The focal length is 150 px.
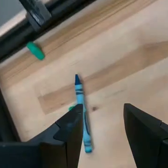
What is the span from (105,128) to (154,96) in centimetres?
6.5

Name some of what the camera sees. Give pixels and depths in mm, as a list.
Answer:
- blue crayon (79, 96): 176 mm

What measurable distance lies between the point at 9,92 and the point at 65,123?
168mm

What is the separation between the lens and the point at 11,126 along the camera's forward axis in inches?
8.06

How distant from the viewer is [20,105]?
20.8 centimetres

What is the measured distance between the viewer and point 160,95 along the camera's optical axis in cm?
15.4

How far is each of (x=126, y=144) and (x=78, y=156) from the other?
0.101 meters

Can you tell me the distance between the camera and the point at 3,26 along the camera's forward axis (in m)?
0.192

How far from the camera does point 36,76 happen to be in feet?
0.652

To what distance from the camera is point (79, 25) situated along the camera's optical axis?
17.9 centimetres

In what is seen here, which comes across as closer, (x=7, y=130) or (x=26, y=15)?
(x=26, y=15)

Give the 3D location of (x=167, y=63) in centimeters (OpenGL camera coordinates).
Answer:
(8.6, 2.1, -15.1)

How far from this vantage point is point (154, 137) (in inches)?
2.50

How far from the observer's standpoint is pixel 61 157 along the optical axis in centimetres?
5.0

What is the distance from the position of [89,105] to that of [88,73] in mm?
38

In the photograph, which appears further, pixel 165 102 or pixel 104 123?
pixel 104 123

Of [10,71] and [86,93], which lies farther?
[10,71]

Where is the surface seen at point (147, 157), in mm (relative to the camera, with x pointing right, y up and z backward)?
(30, -36, -70)
